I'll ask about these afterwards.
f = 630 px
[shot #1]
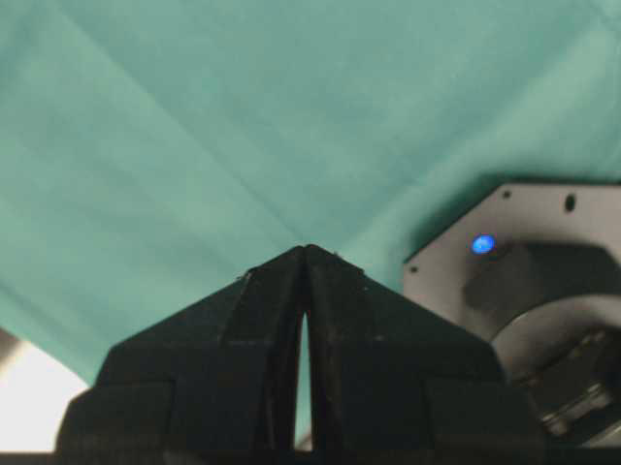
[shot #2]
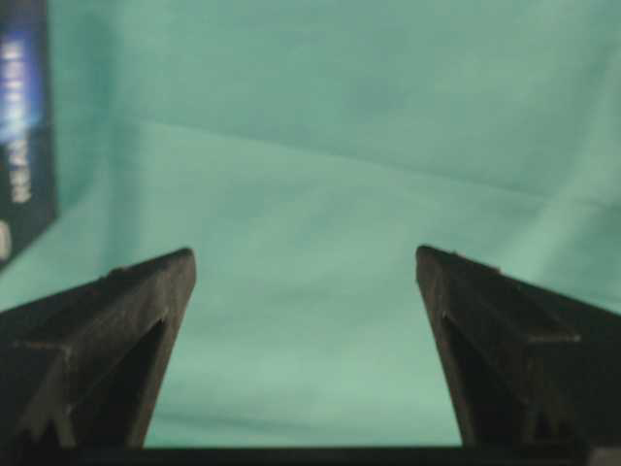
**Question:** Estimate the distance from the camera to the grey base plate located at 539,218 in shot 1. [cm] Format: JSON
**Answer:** {"estimate_cm": 39.8}

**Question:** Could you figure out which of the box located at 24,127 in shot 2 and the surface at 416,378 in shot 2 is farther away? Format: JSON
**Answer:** {"estimate": "surface at 416,378 in shot 2"}

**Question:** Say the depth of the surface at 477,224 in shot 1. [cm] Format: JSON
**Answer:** {"estimate_cm": 40.7}

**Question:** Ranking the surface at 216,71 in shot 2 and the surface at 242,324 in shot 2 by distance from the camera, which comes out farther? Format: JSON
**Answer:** {"estimate": "surface at 242,324 in shot 2"}

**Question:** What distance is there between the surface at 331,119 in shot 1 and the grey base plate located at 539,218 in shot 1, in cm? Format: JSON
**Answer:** {"estimate_cm": 14.8}

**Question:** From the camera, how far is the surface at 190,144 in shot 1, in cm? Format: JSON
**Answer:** {"estimate_cm": 43.6}

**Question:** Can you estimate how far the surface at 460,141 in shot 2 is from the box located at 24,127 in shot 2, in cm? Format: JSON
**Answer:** {"estimate_cm": 23.5}

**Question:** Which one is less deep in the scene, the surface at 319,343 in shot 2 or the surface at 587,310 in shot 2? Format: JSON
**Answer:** {"estimate": "surface at 587,310 in shot 2"}

